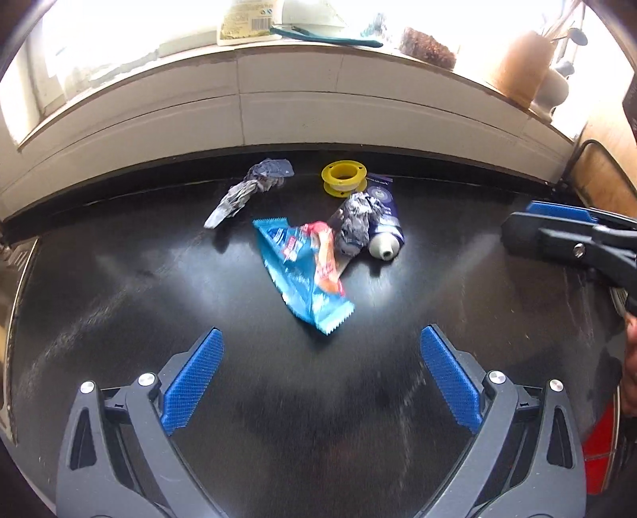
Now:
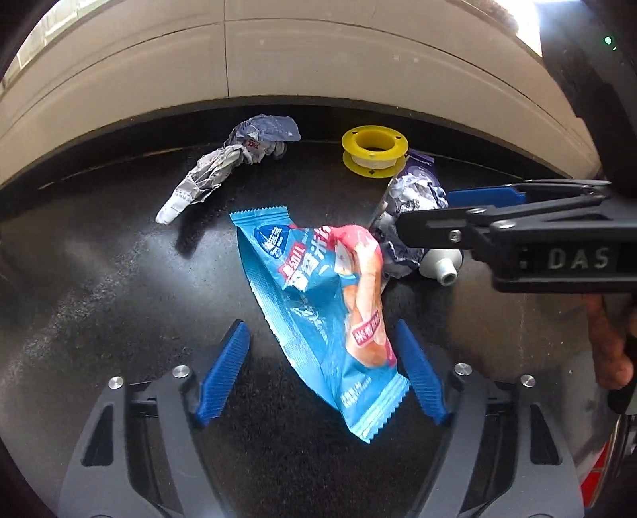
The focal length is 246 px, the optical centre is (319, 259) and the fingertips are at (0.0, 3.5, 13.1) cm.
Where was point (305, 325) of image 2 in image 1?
[297, 283]
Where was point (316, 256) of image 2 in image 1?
[301, 241]
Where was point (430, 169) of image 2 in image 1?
[387, 187]
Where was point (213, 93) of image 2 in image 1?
[233, 142]
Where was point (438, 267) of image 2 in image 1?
[380, 248]
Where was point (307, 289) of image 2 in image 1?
[296, 260]
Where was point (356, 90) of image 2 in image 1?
[332, 136]
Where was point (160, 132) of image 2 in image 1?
[197, 169]
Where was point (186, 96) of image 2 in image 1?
[214, 144]
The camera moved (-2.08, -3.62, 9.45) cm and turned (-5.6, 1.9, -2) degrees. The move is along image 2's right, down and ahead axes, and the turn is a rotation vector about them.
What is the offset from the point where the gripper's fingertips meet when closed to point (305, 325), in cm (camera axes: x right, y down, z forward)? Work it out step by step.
Same point in image 1: (297, 283)
Lens distortion: small
Without the rotation = (297, 283) rotated by (5.6, -1.9, 2) degrees = (288, 258)
Parallax in y = 258 - 325 = -67 px
Pixels from centre = 258 - 259 = -1 px
Depth = (focal length · move down - pixels from centre · move ahead) / parallax = (246 · (-3.62) - (-1) · 9.45) / (-67) = (-890.52 - (-9.45)) / (-67) = -881.07 / (-67) = 13.2 cm
Right of the camera = (x - centre x) · depth / focal length = (305 - 319) · 13.2 / 246 = -0.8 cm
Down from the camera = (y - centre y) · depth / focal length = (325 - 259) · 13.2 / 246 = 3.5 cm
From the fingertips = (right, down, depth) - fingertips = (-0.8, 3.5, 13.2) - (0.0, 3.5, 13.1) = (-0.8, 0.0, 0.1) cm
Would the fingertips close on that exact spot? yes
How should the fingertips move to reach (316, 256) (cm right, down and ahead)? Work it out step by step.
Same point in image 1: (301, 241)
Lens distortion: small
Without the rotation = (301, 241) rotated by (5.6, -1.9, 2) degrees = (294, 216)
Parallax in y = 216 - 256 = -40 px
Pixels from centre = 216 - 259 = -43 px
Depth = (focal length · move down - pixels from centre · move ahead) / parallax = (246 · (-3.62) - (-43) · 9.45) / (-40) = (-890.52 - (-406.35)) / (-40) = -484.17 / (-40) = 12.1 cm
Right of the camera = (x - centre x) · depth / focal length = (316 - 319) · 12.1 / 246 = -0.1 cm
Down from the camera = (y - centre y) · depth / focal length = (256 - 259) · 12.1 / 246 = -0.1 cm
From the fingertips = (right, down, depth) - fingertips = (-0.1, -0.1, 12.1) - (0.0, 3.5, 13.1) = (-0.1, -3.6, -1.0) cm
Would the fingertips close on that exact spot? no
